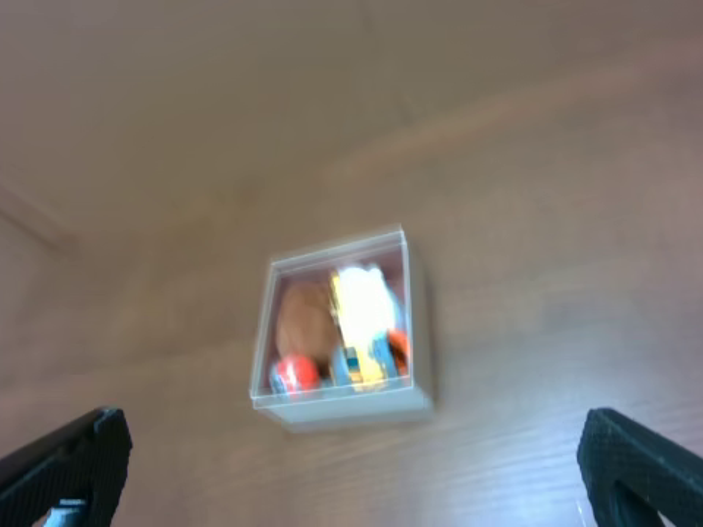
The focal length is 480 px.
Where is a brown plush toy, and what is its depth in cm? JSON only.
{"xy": [308, 331], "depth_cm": 58.7}
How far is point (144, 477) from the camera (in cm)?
64.8
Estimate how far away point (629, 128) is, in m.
0.655
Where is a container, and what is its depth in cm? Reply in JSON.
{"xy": [330, 407], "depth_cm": 54.0}
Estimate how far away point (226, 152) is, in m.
0.897
